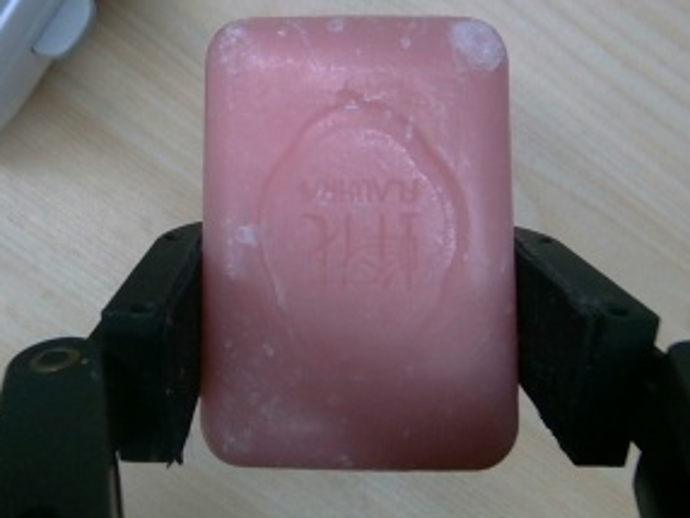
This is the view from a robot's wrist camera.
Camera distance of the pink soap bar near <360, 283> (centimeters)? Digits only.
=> 8
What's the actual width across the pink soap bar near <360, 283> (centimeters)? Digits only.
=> 5
